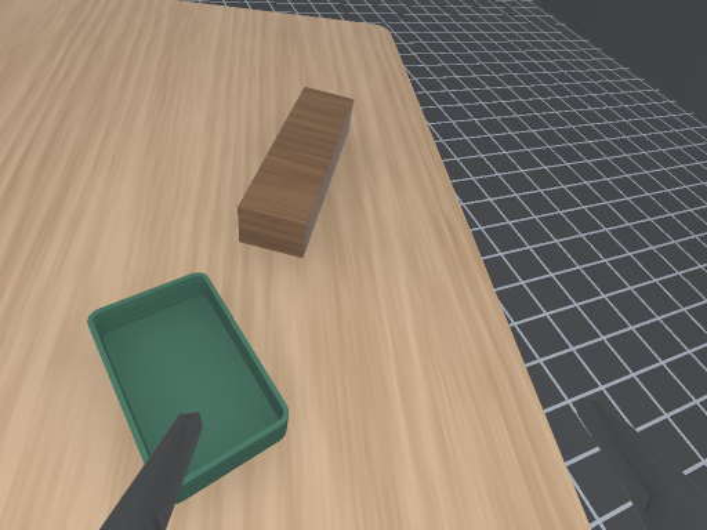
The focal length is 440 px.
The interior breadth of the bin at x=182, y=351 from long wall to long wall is 0.038 metres.
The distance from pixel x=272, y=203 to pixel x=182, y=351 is 0.067 metres.
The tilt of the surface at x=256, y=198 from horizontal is 0°.
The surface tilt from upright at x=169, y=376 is 90°.
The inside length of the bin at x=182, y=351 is 0.063 metres.
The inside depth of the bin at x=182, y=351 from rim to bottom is 0.013 metres.
